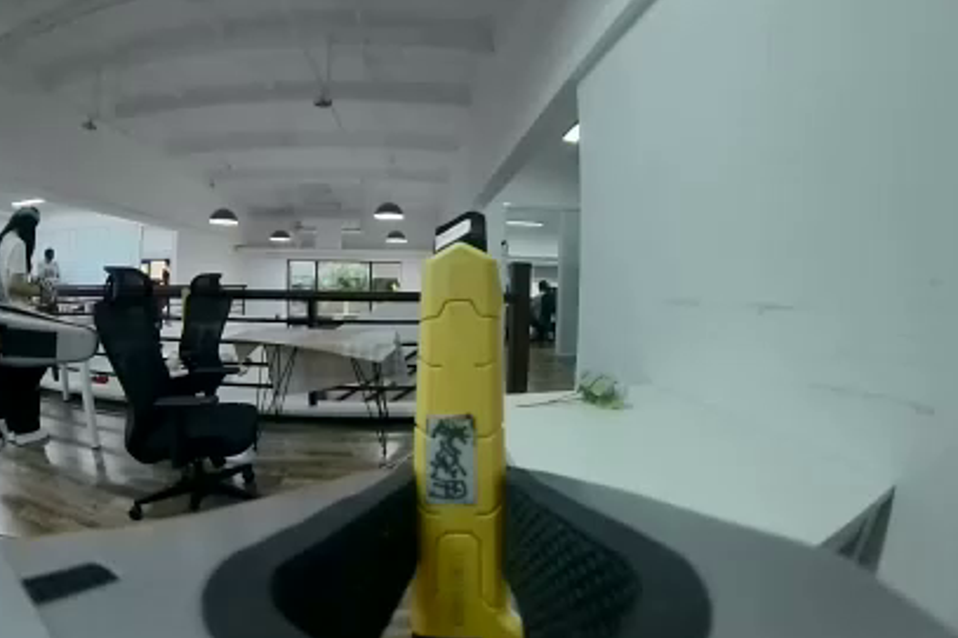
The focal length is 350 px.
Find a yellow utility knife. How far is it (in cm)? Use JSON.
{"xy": [460, 446], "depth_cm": 10.1}
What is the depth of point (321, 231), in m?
6.161
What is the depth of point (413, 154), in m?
6.150
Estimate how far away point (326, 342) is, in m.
2.137
